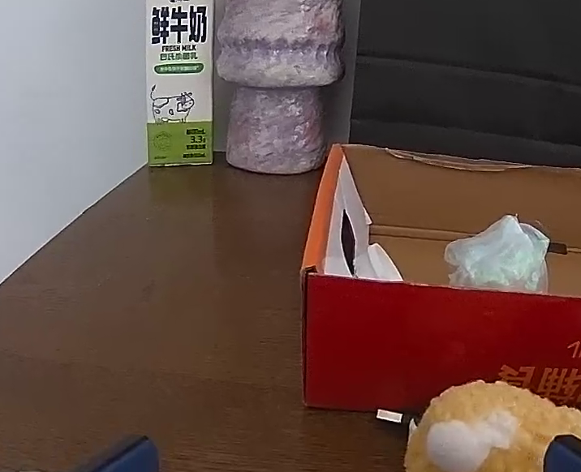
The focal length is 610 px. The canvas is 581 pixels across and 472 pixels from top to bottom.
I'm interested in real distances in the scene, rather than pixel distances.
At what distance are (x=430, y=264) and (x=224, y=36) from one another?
32.8 cm

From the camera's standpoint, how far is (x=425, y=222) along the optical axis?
473 millimetres

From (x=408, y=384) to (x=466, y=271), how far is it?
9.2 cm

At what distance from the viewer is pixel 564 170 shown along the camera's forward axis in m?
0.440

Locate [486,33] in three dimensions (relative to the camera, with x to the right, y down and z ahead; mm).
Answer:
(187, -202, 550)

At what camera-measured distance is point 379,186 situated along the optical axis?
0.468 meters

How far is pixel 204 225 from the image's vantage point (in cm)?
50.3

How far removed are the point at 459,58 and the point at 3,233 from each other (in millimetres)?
690

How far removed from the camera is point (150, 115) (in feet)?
2.113

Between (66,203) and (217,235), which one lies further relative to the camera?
(66,203)

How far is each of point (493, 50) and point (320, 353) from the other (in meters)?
0.416

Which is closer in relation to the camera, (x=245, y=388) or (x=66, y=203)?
(x=245, y=388)

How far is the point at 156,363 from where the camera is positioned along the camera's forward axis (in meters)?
0.315

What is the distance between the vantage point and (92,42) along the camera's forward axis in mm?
730

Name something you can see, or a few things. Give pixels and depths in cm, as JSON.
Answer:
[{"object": "milk carton", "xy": [181, 61], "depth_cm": 62.4}, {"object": "black paper bag", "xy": [488, 24], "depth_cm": 54.7}, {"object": "red cardboard box", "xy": [561, 336], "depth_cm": 24.4}, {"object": "plush sheep", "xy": [520, 462], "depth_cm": 17.8}]

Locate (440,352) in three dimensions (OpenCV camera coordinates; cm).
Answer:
(6.5, 5.0, 25.5)

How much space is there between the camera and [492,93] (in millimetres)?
568
